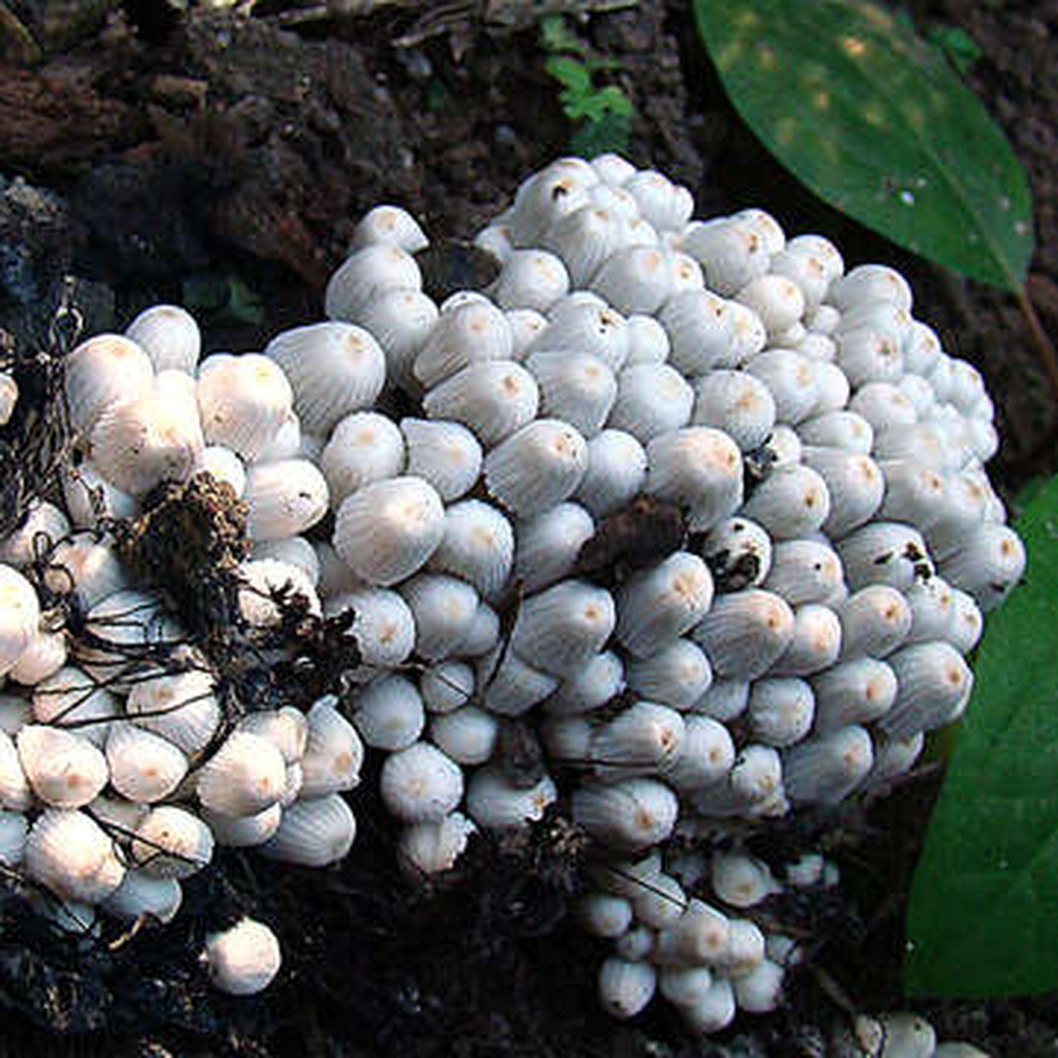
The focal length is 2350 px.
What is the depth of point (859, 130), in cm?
29.3
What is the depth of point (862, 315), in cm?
26.4
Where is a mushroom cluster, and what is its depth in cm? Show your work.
Pixel: (648, 551)
Opposite edges: (536, 174), (777, 997)
Size in pixels = √((777 - 536)² + (997 - 174)²) = 858 px
Real size ≈ 8.9 cm
Distance from the camera = focal length × real size / size in pixels = 2350 × 8.9 / 858 = 24.4 cm
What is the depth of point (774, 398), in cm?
25.2
